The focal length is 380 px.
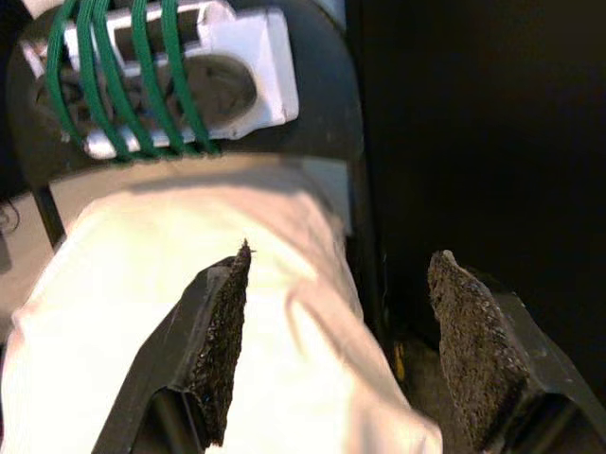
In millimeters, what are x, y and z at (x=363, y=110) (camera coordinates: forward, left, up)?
(399, -62, 116)

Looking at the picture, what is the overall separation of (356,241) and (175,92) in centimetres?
25.9

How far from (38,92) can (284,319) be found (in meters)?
0.357

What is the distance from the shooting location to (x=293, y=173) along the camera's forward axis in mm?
535

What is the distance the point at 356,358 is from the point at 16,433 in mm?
238

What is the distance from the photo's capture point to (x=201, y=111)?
0.377 m

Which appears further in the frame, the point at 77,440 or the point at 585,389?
the point at 77,440

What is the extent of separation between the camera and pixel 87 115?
403 mm

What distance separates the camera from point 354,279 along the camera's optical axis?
48.1 centimetres

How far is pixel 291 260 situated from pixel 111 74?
259 millimetres

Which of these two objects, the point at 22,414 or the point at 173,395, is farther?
the point at 22,414

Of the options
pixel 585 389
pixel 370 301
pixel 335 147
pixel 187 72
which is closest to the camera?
pixel 585 389

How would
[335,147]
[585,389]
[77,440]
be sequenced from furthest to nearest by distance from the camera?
[335,147]
[77,440]
[585,389]

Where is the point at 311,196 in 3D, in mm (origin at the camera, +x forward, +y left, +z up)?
(499, -10, 33)

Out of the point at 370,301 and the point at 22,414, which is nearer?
the point at 22,414

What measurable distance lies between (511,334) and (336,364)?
221mm

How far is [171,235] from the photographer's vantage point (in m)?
0.392

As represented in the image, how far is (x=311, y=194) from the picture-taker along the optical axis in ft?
1.649

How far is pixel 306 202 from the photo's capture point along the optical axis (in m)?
0.475

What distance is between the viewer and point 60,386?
0.879 ft

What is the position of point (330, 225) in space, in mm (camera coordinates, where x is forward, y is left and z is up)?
(472, -33, -5)

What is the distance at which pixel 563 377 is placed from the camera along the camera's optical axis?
2.59 inches

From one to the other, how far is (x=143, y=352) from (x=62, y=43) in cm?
43.5
